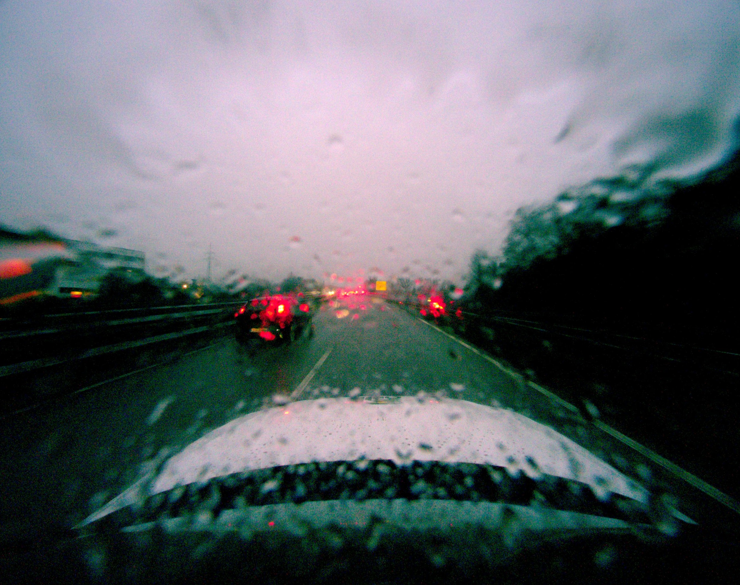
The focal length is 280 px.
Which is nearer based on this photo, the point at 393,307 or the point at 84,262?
the point at 393,307

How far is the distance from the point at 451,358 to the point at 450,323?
6890 millimetres

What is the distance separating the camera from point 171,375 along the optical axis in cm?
550

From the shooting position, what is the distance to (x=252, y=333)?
6850mm

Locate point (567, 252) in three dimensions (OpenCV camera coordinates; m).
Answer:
(27.62, -5.53, 38.19)

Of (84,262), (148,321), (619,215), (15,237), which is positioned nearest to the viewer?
(148,321)

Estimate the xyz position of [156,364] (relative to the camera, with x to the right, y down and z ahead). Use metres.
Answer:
(-4.68, 1.56, 6.20)

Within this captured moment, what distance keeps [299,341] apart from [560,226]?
39304mm

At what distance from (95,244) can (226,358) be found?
3952 inches

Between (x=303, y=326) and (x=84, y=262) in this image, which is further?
(x=84, y=262)

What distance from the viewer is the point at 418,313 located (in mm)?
17893

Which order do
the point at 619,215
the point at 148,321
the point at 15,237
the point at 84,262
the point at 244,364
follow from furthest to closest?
the point at 84,262 > the point at 15,237 > the point at 619,215 > the point at 148,321 > the point at 244,364

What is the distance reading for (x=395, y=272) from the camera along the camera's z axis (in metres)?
69.1

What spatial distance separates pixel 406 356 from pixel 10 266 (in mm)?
100887

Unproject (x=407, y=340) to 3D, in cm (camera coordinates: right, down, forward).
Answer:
(119, 145, 861)

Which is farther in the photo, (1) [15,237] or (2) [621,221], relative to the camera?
(1) [15,237]

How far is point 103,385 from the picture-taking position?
4801 mm

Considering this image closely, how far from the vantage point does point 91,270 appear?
7568 cm

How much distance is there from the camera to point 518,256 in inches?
1468

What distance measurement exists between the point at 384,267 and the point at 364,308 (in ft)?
36.5

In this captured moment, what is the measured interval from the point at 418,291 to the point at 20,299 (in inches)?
2639

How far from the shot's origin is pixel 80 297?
2456cm

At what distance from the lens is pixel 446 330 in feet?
34.3
